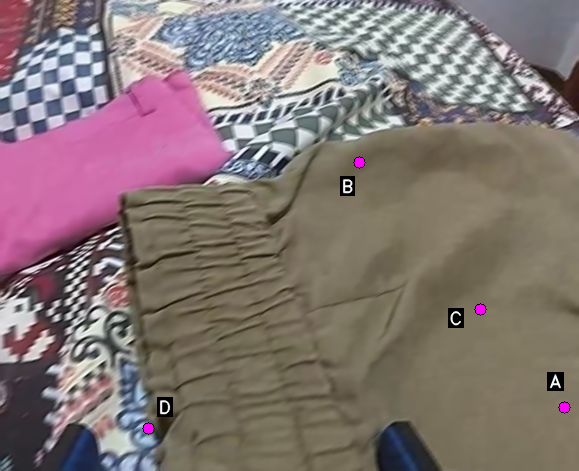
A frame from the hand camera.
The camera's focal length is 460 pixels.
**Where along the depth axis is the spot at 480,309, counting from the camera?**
Approximately 0.171 m.

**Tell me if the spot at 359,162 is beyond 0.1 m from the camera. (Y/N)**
Y.

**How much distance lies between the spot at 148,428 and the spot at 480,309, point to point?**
I get 0.134 m.

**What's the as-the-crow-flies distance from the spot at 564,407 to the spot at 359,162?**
About 0.146 m, straight-line.

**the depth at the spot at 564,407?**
That's 0.140 m.

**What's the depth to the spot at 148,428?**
The camera is 0.140 m from the spot at 148,428.

